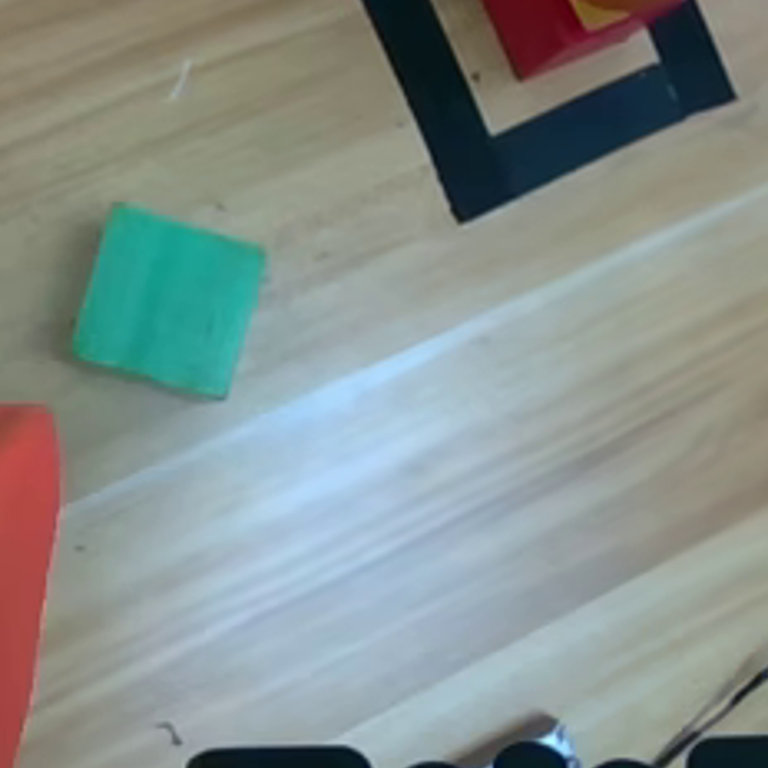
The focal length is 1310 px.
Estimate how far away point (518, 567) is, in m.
0.38
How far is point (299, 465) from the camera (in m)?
0.37
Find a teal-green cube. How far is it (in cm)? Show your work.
Position in the image: (177, 286)
Endpoints: (90, 278), (245, 325)
Apparent size = sqrt((245 - 90)^2 + (325 - 278)^2) = 162 px
Physical size ≈ 4.0 cm
Depth = focal length * physical size / apparent size = 1310 * 4.0 / 162 = 32.3 cm
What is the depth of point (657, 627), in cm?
39.3
